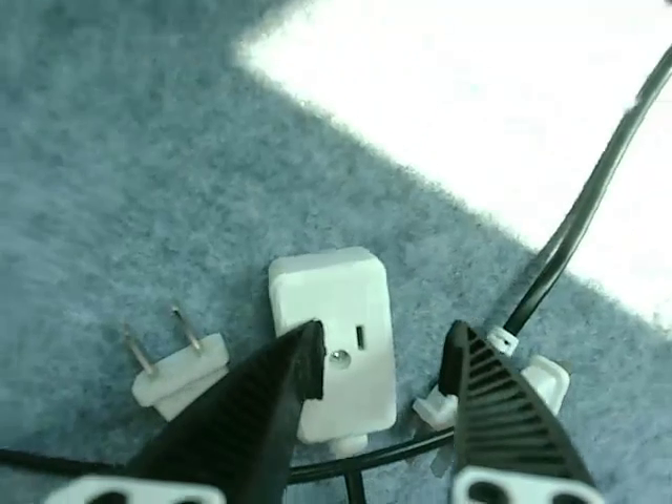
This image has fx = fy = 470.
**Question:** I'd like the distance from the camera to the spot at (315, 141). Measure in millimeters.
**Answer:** Maybe 120 mm.

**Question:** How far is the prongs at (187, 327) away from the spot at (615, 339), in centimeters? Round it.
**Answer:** They're about 13 cm apart.

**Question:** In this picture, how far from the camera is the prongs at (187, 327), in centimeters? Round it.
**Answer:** Looks like 12 cm.

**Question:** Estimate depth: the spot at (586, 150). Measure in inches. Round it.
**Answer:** Approximately 5 in.

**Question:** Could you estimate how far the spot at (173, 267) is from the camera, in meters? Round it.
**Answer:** 0.12 m, roughly.

